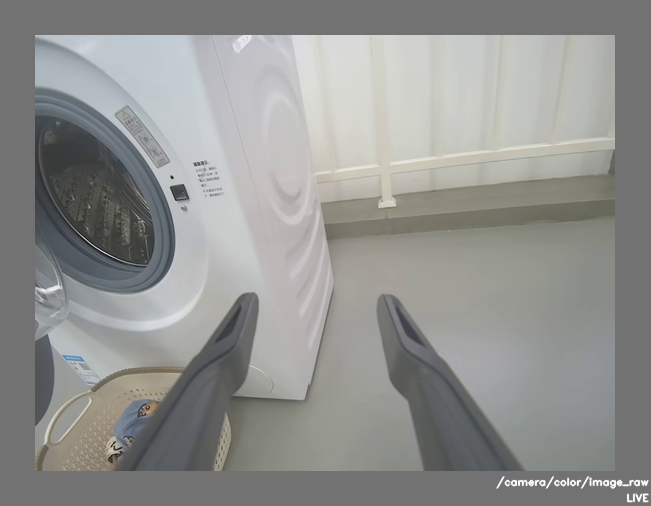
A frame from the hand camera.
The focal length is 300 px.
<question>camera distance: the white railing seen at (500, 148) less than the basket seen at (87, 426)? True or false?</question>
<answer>false</answer>
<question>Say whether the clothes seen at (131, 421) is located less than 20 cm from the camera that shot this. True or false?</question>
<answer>false</answer>
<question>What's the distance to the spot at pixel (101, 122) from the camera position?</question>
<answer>38.8 cm</answer>
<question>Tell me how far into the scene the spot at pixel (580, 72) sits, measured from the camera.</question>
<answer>100.2 cm</answer>
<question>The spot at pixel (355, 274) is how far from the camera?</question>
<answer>100.3 cm</answer>
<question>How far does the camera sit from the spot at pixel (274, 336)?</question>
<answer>50.1 cm</answer>
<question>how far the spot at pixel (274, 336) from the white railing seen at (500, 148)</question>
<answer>109.8 cm</answer>
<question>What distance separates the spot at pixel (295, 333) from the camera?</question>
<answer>55.4 cm</answer>
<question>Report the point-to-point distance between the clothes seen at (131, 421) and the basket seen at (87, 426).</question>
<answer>11.3 cm</answer>
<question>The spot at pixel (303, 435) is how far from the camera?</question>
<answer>54.2 cm</answer>
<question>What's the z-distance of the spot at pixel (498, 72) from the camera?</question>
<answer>105.2 cm</answer>
